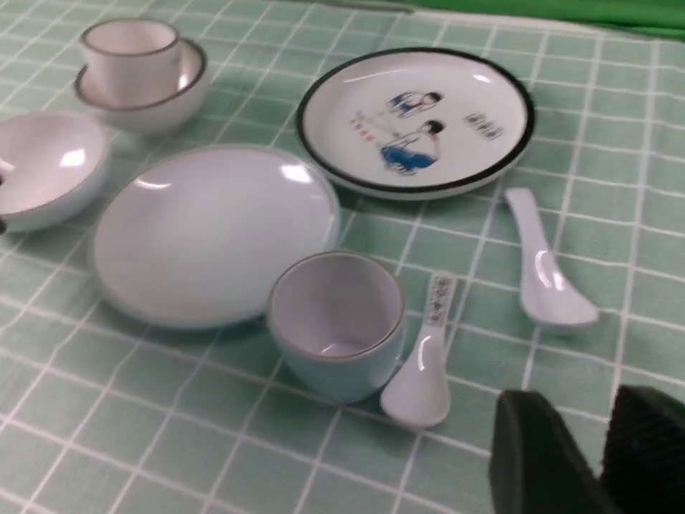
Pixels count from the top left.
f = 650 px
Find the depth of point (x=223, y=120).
57.8 cm
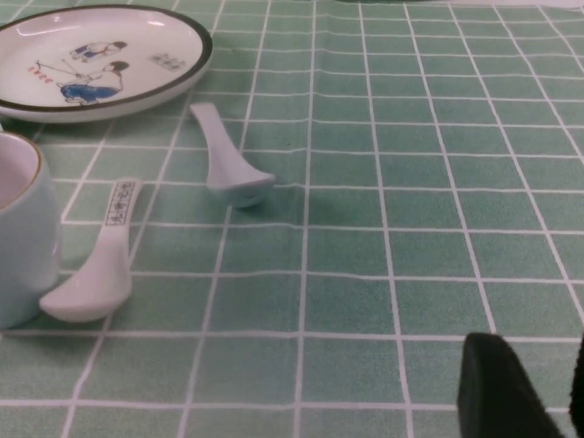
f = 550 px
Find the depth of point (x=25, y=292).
26.7 cm
